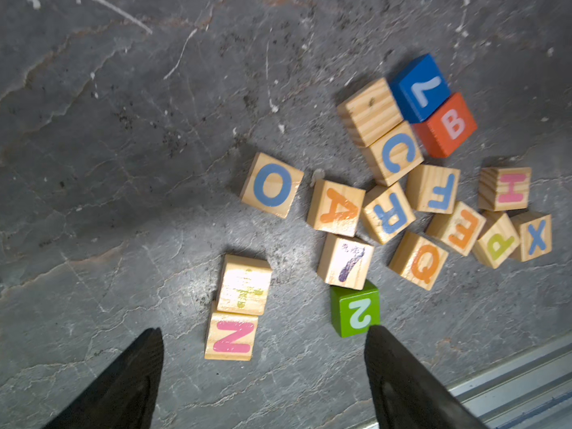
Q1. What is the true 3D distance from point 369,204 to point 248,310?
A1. Just about 10.0 centimetres.

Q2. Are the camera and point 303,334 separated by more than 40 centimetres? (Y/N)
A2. N

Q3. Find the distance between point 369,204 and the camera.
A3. Looks like 18.2 centimetres.

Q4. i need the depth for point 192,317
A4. Looks like 17.8 centimetres.

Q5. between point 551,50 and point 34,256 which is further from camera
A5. point 551,50

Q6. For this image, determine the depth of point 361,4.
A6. Somewhere near 16.8 centimetres.

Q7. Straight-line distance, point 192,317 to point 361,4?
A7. Roughly 21.9 centimetres in a straight line.

